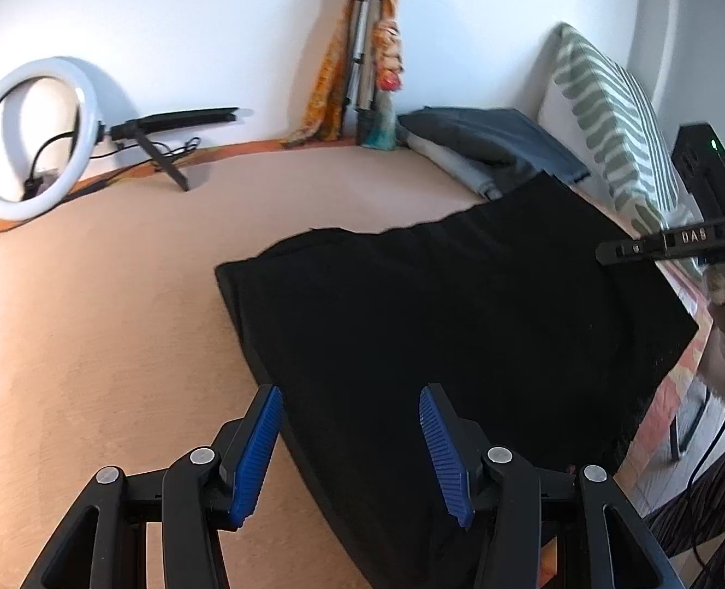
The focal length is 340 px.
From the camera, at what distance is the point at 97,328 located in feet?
0.63

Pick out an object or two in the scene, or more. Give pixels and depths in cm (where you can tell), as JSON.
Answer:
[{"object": "bed", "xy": [85, 357], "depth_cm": 17.3}, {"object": "ring light", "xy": [36, 138]}]

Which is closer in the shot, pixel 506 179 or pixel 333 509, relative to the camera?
pixel 333 509

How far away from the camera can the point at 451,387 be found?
7.12 inches

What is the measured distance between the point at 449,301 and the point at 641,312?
0.551 feet

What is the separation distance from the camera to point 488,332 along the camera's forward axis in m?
0.21

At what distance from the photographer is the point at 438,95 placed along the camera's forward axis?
60.4 centimetres

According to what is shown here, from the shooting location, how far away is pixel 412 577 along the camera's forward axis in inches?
4.07

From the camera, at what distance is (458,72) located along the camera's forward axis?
22.91 inches

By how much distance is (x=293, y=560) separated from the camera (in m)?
0.11

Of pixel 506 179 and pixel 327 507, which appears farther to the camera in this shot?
pixel 506 179

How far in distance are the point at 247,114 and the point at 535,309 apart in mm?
516

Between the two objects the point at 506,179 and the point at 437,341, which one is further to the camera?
the point at 506,179

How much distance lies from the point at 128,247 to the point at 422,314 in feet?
0.91

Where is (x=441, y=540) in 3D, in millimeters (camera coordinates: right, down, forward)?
(36, 107, 114)

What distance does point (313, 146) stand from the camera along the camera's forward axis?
50.5cm

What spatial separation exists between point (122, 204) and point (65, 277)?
0.451 feet

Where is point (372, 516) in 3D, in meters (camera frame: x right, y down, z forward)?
(0.005, 0.097, 0.124)
